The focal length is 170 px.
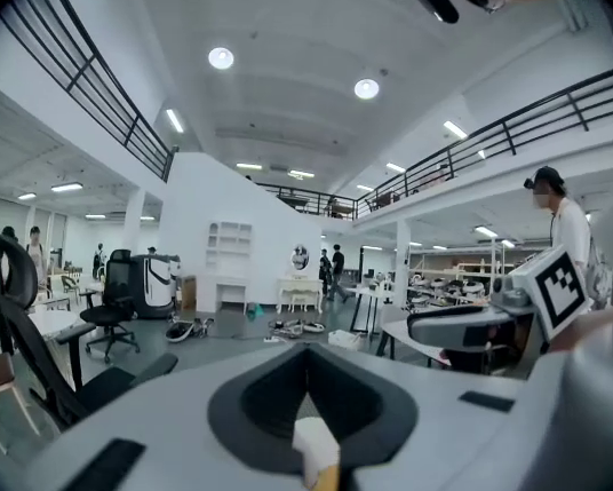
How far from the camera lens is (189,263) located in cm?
331.2

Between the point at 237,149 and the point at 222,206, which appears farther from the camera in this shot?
the point at 237,149

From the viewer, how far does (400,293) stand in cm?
359.7

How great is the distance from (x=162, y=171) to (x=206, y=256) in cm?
239.2

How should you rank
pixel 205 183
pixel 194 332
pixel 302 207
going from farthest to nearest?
pixel 302 207
pixel 205 183
pixel 194 332

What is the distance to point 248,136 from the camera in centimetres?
604.9

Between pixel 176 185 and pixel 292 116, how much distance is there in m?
4.165

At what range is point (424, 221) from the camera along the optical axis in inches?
162.10

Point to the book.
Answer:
[325,490]

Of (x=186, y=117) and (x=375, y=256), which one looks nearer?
(x=186, y=117)

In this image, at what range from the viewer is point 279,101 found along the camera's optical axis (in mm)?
4485

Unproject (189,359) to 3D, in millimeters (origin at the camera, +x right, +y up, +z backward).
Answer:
(-1254, -1189, -1401)

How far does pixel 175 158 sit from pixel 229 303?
379.7 centimetres

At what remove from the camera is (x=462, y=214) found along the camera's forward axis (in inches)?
119.85

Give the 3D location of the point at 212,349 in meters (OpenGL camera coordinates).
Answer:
(-1.139, -1.228, -1.709)

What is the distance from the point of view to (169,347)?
1.526 meters

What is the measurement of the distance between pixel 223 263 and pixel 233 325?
148.3 centimetres

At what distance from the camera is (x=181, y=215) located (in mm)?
3371
